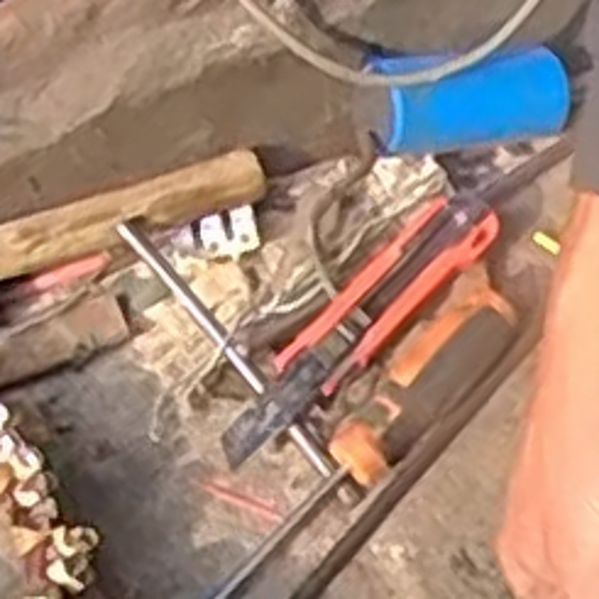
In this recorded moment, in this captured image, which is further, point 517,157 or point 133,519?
point 517,157

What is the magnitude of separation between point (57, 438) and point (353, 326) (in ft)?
0.49

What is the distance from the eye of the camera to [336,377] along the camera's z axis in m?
0.64

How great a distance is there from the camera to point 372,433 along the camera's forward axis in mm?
606

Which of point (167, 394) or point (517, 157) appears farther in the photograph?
point (517, 157)

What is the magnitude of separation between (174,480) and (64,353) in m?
0.09

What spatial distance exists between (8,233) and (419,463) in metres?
0.23

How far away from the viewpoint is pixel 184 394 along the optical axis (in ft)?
2.13

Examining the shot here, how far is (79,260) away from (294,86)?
14.2 centimetres

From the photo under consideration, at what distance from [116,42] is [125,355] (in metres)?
0.15

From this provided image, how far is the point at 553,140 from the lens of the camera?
2.435 ft

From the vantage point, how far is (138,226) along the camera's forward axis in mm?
682

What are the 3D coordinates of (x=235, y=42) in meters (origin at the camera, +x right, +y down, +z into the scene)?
(-0.032, -0.127, 0.672)

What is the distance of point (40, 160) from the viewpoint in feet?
2.18

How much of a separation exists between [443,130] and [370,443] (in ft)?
0.60

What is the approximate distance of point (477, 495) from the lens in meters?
0.61

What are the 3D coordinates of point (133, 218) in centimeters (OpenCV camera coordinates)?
(-8.2, -4.0, 68.0)

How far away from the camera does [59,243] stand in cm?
67.7

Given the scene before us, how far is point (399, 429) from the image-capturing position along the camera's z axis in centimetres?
61.3

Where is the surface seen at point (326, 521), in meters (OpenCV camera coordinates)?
(0.012, 0.096, 0.609)
